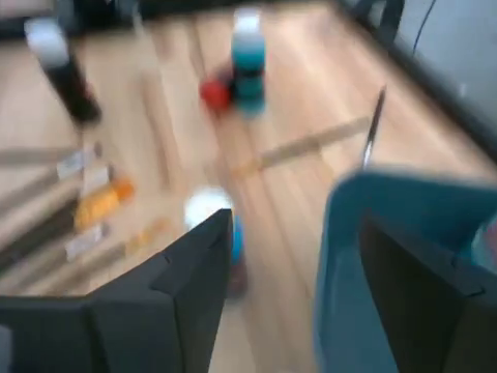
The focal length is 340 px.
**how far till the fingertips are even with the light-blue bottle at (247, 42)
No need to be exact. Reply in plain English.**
Something like 247 millimetres.

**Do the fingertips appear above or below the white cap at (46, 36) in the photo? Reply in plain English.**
In the photo, the fingertips are below the white cap at (46, 36).

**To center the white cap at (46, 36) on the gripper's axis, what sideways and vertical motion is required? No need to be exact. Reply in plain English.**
Move the gripper 211 millimetres to the left and 78 millimetres up.

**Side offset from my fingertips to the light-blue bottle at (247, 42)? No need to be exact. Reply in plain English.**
Best guess: 32 millimetres to the left.

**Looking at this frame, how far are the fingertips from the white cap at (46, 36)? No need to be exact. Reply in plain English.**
321 millimetres.

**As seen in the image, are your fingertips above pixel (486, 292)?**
Yes.

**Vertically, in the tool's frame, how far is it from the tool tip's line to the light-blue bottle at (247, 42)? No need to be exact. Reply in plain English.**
Nudge it 73 millimetres up.

